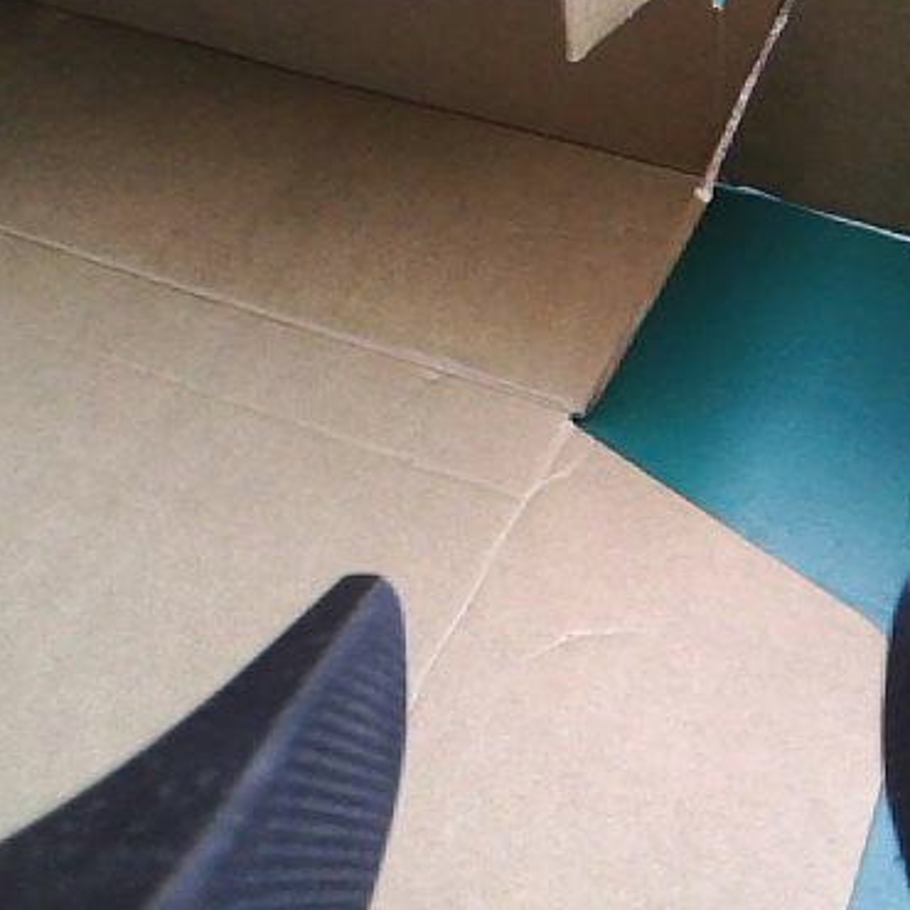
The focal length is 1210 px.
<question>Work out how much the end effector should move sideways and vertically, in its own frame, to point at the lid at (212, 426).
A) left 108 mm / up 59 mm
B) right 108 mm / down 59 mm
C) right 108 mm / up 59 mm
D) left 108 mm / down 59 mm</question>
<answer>D) left 108 mm / down 59 mm</answer>
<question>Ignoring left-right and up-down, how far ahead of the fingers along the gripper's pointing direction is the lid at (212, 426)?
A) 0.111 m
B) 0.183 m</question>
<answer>B) 0.183 m</answer>
